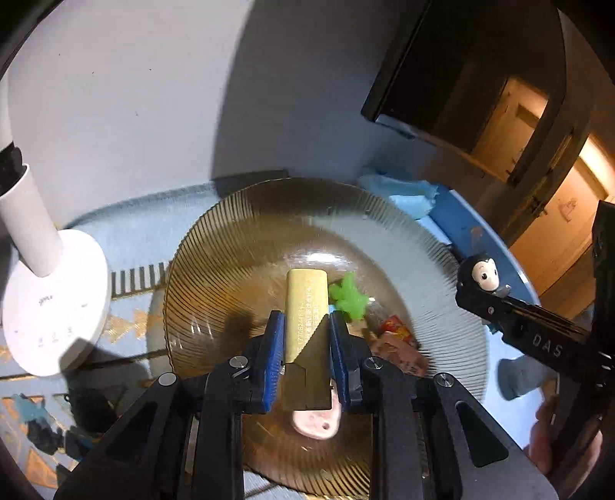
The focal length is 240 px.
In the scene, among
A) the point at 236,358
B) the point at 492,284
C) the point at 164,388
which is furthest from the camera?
the point at 492,284

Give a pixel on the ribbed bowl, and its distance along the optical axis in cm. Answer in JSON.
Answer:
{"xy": [215, 277], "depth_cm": 17.3}

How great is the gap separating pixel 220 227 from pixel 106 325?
0.443 ft

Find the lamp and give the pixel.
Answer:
(50,307)

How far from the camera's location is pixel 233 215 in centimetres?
18.3

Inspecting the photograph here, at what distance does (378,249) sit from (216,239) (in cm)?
18.2

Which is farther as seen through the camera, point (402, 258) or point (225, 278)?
point (402, 258)

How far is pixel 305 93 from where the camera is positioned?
217 mm

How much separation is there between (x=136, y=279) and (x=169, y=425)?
0.176 m

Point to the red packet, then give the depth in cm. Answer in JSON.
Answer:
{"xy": [392, 338], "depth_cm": 19.5}

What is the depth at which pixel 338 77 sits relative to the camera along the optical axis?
0.695ft

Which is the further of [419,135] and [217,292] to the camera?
[419,135]

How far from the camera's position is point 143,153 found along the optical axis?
181 millimetres

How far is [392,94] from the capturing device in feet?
0.472

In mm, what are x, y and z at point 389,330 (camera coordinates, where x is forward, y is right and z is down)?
(206, 80, 70)

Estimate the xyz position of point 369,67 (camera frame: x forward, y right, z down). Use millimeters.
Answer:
(211, 79, -230)

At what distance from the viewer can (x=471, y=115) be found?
198 millimetres

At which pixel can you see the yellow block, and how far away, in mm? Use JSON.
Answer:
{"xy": [306, 307], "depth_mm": 121}

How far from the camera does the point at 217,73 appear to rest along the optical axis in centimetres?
15.7

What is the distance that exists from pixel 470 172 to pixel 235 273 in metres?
0.743

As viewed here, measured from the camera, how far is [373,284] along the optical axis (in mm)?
260
